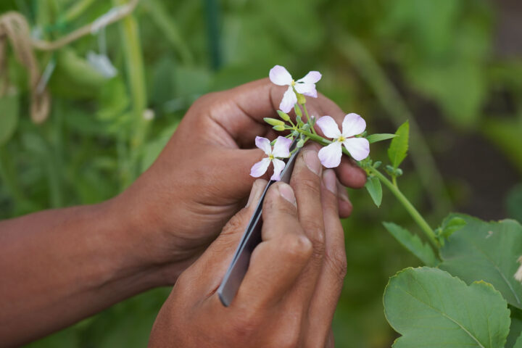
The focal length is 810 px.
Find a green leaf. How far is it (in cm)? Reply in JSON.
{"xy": [412, 243], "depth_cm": 50.8}
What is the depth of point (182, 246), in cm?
62.3
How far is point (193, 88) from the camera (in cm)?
75.4
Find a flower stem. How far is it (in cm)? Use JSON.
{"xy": [392, 189], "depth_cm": 50.9}
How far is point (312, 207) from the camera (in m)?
0.503
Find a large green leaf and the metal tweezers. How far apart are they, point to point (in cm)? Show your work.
Large green leaf: at (444, 310), depth ~ 45.4 cm
Metal tweezers: at (249, 241), depth ~ 46.9 cm
Gap in the image plane ~ 11.5 cm
Depth gap = 46.9 - 45.4 = 1.5 cm
Total distance = sqrt(gap in the image plane**2 + depth gap**2) = sqrt(11.5**2 + 1.5**2) = 11.6 cm
